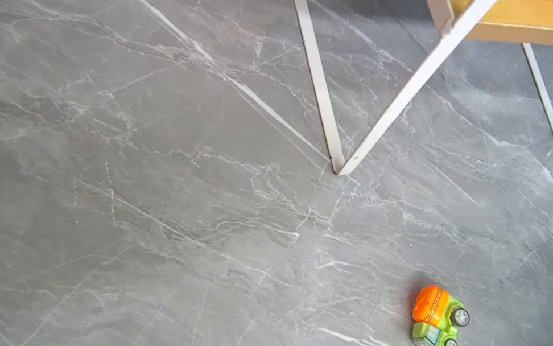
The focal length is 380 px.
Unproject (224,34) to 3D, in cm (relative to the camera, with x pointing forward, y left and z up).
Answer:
(33.8, 3.9, 10.4)

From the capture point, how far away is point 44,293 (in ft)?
0.800

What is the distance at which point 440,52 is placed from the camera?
7.31 inches

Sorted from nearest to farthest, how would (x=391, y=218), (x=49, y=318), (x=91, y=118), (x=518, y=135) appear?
(x=49, y=318)
(x=91, y=118)
(x=391, y=218)
(x=518, y=135)

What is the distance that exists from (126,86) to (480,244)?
1.034 feet

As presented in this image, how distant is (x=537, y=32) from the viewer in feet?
0.617

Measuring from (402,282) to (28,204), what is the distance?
26.0cm

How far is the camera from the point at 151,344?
0.800ft

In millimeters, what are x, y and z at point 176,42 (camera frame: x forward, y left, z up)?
(325, 73, 92)

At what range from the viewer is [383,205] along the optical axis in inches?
12.39

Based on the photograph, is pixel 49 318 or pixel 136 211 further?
pixel 136 211

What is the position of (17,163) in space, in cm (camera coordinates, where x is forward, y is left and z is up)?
(26.8, 15.5, 0.3)

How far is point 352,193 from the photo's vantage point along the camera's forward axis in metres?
0.312

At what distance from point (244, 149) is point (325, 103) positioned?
83 mm

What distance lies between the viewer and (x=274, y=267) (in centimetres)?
27.7

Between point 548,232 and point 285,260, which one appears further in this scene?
point 548,232

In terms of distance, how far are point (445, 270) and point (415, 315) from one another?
56 mm

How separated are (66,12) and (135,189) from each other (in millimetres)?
132

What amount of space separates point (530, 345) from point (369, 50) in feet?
0.974

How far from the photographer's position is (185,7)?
0.339 meters

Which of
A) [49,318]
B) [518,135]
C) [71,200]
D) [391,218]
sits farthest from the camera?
[518,135]

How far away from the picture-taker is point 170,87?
1.016 ft

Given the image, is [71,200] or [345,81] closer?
[71,200]
